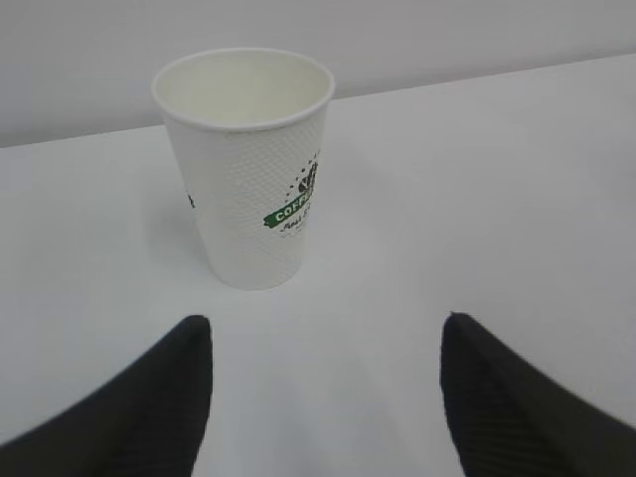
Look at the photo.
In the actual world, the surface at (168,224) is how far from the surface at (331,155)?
14.6 centimetres
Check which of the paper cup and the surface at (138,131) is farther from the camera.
The surface at (138,131)
